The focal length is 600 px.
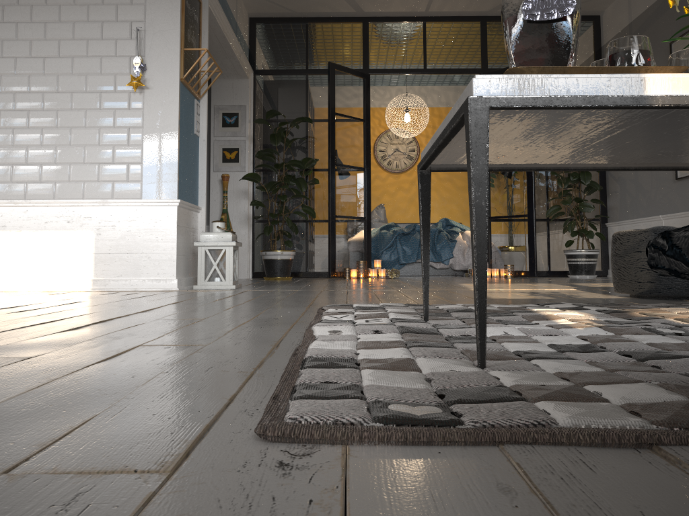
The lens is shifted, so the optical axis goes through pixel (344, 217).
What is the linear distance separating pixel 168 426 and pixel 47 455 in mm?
131

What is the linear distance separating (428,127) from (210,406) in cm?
897

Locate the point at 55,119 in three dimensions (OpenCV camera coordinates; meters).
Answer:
(-1.91, -0.65, 3.94)

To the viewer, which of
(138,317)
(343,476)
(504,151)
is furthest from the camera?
(138,317)

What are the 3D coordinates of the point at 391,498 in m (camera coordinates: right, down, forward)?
(0.04, 0.23, 0.48)

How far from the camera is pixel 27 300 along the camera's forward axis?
2.95 m

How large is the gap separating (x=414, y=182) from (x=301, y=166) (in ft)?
11.5

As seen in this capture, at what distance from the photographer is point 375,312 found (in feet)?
6.09

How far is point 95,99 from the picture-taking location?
395cm

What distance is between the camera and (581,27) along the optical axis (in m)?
6.85

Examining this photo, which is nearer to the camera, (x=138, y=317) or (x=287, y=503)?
(x=287, y=503)

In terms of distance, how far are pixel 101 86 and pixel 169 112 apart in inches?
19.2

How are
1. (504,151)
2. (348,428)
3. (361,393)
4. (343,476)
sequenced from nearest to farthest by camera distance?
(343,476) → (348,428) → (361,393) → (504,151)

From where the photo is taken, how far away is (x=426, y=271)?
168 centimetres

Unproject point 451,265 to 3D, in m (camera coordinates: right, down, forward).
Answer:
(1.27, 0.57, 7.07)

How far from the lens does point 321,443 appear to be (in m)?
0.62

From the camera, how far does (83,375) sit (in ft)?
3.30

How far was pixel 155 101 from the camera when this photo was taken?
3.94 m

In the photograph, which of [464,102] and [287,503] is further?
[464,102]

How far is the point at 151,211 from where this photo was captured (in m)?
3.92

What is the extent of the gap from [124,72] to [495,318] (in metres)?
3.19

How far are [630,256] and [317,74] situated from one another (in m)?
4.63

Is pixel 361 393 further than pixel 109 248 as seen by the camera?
No
